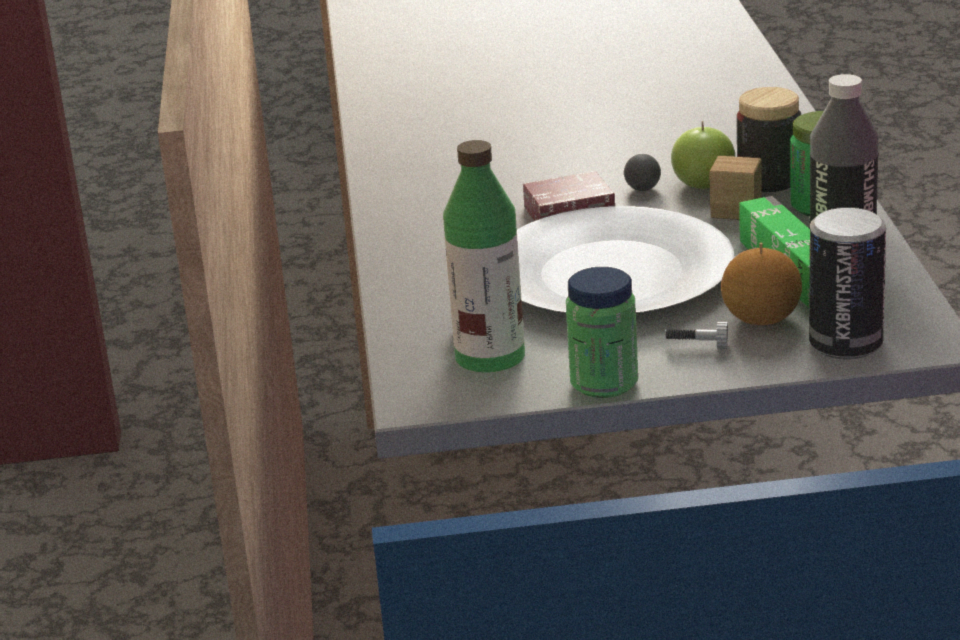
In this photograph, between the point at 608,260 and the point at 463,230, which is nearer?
the point at 463,230

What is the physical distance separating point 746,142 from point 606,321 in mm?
458

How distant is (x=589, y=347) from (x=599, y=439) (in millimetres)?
1762

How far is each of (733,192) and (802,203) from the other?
0.235ft

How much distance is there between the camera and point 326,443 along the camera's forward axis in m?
3.534

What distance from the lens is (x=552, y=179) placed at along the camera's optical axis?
2117mm

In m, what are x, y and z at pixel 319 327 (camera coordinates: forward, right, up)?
(3.928, -0.315, -0.015)

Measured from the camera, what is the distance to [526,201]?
6.928 feet

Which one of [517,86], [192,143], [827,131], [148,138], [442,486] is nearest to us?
[192,143]

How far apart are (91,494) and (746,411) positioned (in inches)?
75.21

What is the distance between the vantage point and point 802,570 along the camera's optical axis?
1.403 meters

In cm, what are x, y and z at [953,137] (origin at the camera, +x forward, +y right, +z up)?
(453.6, 107.2, 41.3)

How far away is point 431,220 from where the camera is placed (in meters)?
2.115

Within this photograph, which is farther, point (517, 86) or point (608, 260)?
point (517, 86)

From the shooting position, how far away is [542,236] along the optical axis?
2.031 meters

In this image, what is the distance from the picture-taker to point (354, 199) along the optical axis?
85.72 inches

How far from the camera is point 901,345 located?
1805 millimetres

